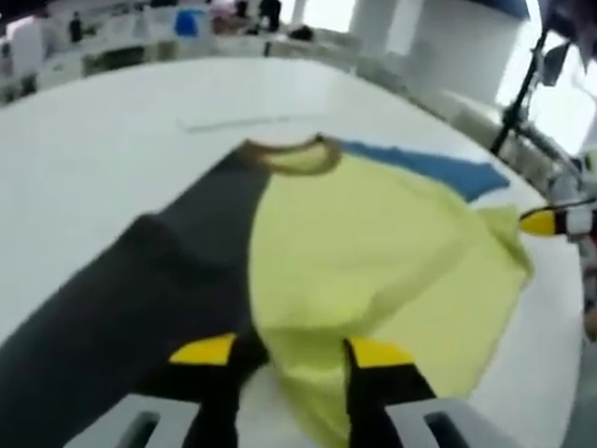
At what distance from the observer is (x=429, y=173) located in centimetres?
36.0

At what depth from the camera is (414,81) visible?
401.2cm

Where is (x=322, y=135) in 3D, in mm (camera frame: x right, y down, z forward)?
(34, -125, 363)

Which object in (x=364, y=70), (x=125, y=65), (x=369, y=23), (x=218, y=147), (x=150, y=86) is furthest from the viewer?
(x=369, y=23)

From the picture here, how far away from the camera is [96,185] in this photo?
8.29 inches

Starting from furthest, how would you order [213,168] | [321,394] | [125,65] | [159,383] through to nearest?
[125,65]
[213,168]
[321,394]
[159,383]

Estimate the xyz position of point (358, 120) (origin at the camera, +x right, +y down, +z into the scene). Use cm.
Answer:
(11.6, -19.8, 47.7)

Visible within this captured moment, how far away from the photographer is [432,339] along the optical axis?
16.1 cm

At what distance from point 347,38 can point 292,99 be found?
301.6 cm

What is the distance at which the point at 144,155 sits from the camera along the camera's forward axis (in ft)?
0.859

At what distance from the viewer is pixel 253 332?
142 millimetres

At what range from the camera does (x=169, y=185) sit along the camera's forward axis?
0.760 feet

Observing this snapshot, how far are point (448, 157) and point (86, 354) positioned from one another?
1.932 ft

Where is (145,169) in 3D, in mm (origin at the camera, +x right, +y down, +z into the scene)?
(-160, -58, 243)

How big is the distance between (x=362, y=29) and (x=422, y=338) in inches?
180.19

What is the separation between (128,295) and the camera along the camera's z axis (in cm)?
14.1

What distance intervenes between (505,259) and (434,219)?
0.369 feet

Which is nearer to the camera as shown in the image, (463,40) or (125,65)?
(125,65)

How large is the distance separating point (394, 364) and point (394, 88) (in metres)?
3.597

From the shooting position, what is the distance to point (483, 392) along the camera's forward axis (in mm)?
132

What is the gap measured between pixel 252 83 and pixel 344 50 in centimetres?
229.5

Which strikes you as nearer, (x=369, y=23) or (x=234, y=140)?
(x=234, y=140)

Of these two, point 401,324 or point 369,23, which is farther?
point 369,23
